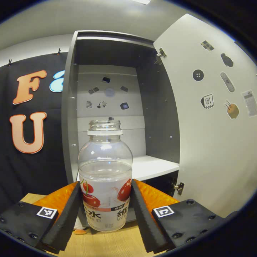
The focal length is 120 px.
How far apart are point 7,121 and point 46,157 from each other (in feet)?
1.475

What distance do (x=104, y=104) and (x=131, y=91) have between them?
18.5 cm

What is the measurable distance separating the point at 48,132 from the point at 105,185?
26.88 inches

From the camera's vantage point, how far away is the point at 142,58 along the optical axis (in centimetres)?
51.4

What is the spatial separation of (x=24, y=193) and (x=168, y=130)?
3.644ft

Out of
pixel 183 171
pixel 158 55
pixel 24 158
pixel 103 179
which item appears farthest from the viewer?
pixel 24 158

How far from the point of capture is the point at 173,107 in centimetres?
40.3

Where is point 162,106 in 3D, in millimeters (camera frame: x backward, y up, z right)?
(-474, 106, 147)

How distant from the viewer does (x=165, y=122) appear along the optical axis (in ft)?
1.508

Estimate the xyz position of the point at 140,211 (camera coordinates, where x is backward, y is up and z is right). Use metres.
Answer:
(-0.075, -0.080, 0.016)

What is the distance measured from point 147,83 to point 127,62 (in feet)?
0.676

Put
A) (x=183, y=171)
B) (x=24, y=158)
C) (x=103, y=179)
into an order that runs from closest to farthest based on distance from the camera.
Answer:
1. (x=103, y=179)
2. (x=183, y=171)
3. (x=24, y=158)

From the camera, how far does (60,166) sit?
1.936 ft

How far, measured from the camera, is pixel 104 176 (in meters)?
0.098

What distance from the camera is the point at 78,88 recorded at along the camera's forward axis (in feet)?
1.723

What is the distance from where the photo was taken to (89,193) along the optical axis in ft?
0.320

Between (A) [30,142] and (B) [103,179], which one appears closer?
(B) [103,179]

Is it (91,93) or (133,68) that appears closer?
(91,93)

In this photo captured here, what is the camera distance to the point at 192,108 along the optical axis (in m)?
0.304

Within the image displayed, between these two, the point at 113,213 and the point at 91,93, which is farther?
the point at 91,93

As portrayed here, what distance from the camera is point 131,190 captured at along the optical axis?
0.120 metres

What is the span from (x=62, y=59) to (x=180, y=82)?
0.941m

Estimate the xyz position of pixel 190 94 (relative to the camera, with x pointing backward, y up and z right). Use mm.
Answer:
(-303, 115, 197)
